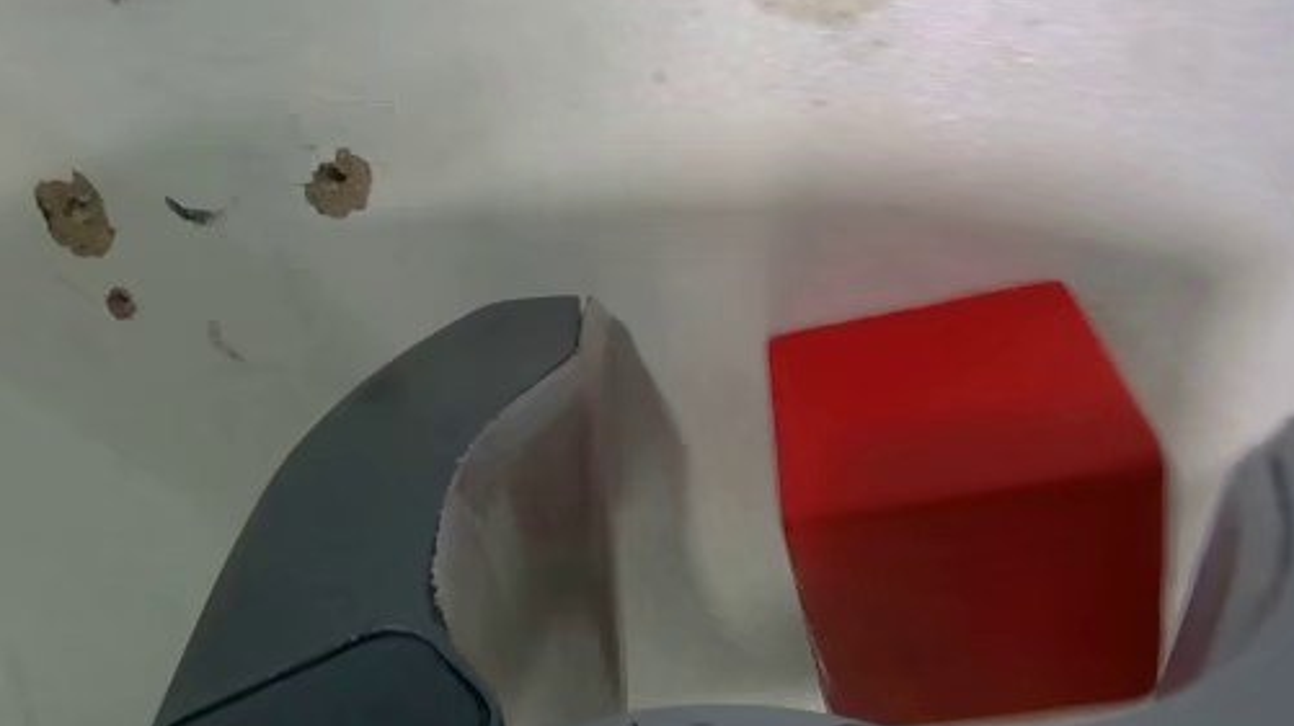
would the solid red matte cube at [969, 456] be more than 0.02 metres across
Yes
